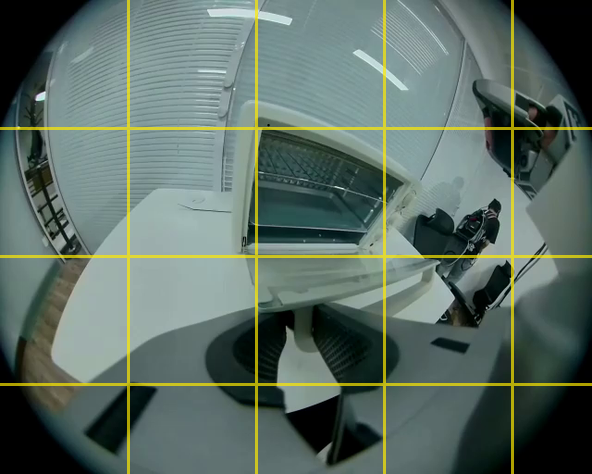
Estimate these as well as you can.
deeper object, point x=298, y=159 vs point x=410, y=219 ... point x=410, y=219
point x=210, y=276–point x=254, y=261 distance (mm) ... 95
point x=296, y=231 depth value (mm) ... 344
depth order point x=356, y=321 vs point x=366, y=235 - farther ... point x=366, y=235
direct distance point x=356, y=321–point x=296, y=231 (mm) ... 283
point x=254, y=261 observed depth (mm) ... 291
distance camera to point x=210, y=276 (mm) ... 236
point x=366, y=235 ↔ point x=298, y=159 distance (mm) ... 302
